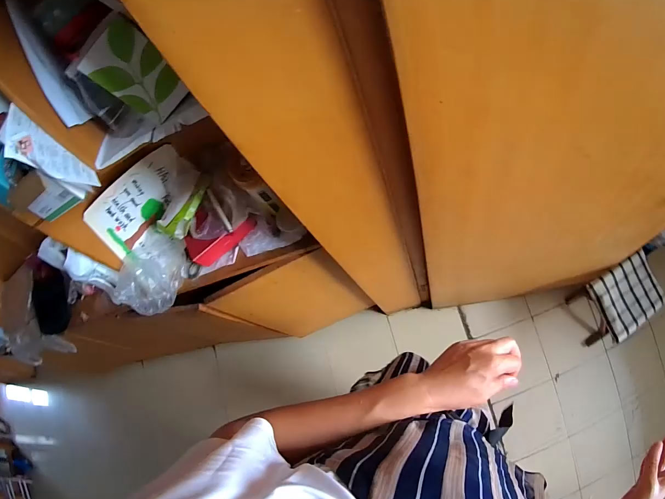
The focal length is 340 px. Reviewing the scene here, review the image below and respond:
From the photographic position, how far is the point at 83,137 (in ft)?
1.48

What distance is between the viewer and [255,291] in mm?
901

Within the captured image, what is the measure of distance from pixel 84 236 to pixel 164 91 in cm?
55.4

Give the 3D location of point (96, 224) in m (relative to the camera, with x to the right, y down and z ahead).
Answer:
(-0.648, -0.057, 0.753)

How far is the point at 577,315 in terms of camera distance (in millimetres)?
1161

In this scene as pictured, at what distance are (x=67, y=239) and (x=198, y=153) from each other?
17.99 inches

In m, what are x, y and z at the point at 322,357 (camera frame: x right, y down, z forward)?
(-0.046, 0.446, 1.342)

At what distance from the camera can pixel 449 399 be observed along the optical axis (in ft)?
1.06

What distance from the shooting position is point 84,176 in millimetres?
458

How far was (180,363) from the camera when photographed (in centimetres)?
161.6

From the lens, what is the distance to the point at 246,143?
1.233 feet

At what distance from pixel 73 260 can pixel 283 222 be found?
2.027ft

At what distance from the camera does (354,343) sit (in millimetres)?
1308

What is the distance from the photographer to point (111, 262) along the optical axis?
82.7 centimetres

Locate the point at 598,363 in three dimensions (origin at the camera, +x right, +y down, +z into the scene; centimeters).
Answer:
(111.9, 51.8, 105.2)
